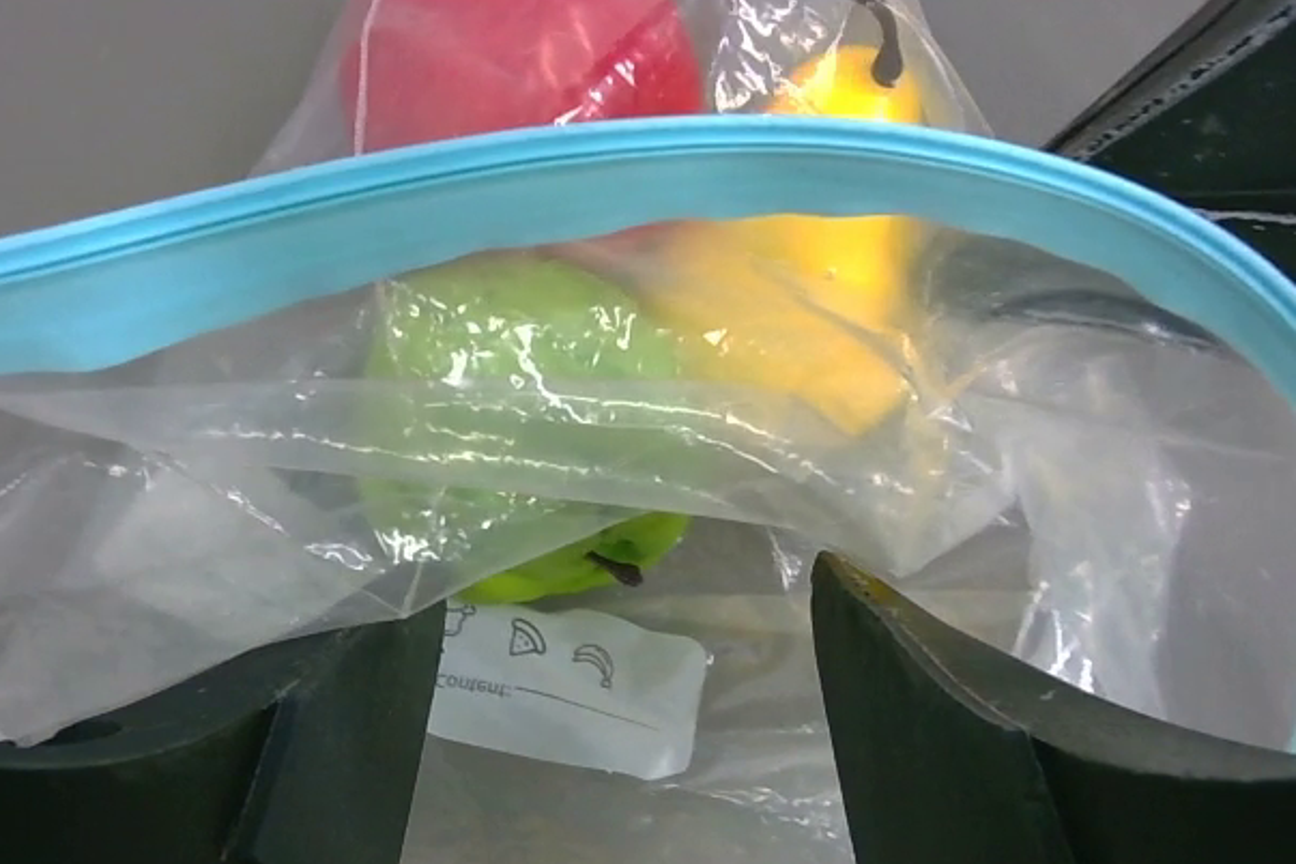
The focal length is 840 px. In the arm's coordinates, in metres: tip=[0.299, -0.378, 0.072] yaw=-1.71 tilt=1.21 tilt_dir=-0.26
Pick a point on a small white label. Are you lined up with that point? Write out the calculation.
Small white label: at (577, 693)
Where the gripper would land if lowered vertically: (559, 615)
Error right in the image ≈ 0.005 m
Error up in the image ≈ -0.017 m
Image right, in the arm's axes = (cos(yaw), sin(yaw)) = (cos(-1.71), sin(-1.71)) = (-0.139, -0.990)
Image up, in the arm's axes = (-sin(yaw), cos(yaw)) = (0.990, -0.139)
Move = error right × image right + error up × image up = 0.005 × (-0.139, -0.990) + (-0.017) × (0.990, -0.139) = (-0.018, -0.003) m
New position = tip + move = (0.299, -0.378) + (-0.018, -0.003) = (0.281, -0.381) m
Length of the move = √((-0.018)² + (-0.003)²) = 0.018 m
Lined up (within 0.02 m)? 0.018 < 0.02, so yes
